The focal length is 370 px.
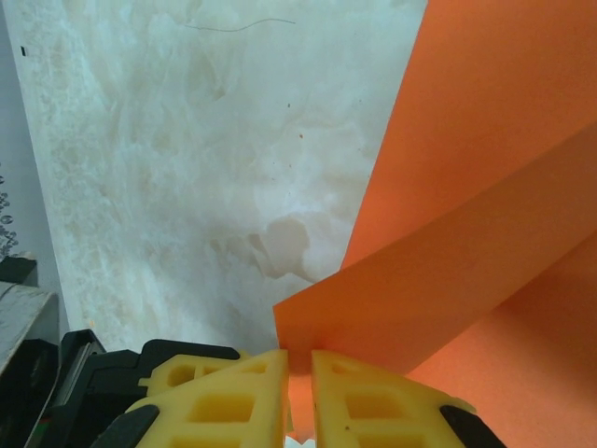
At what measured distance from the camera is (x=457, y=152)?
9.1 centimetres

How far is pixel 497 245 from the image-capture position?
0.08 meters

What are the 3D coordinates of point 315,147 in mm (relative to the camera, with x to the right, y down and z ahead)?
(6, -29, 132)

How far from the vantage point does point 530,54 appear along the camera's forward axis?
7.7 centimetres

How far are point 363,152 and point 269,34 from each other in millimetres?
62

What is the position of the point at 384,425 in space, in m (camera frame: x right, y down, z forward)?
(0.014, 0.032, 0.058)

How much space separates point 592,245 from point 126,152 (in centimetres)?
26.6

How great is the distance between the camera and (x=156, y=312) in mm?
273

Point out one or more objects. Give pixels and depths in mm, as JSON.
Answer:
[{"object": "paper", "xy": [485, 187], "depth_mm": 87}]

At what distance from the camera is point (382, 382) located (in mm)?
72

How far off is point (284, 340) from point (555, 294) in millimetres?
64

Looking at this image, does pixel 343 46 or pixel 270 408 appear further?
pixel 343 46

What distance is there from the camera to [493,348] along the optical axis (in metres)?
0.09

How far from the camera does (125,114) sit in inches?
9.76

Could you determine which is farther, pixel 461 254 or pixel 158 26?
pixel 158 26

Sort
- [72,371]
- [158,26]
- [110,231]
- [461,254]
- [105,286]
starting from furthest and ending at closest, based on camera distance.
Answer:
[105,286] > [110,231] > [158,26] > [72,371] > [461,254]

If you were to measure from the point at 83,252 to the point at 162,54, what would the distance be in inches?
11.18

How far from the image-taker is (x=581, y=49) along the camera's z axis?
0.07 meters
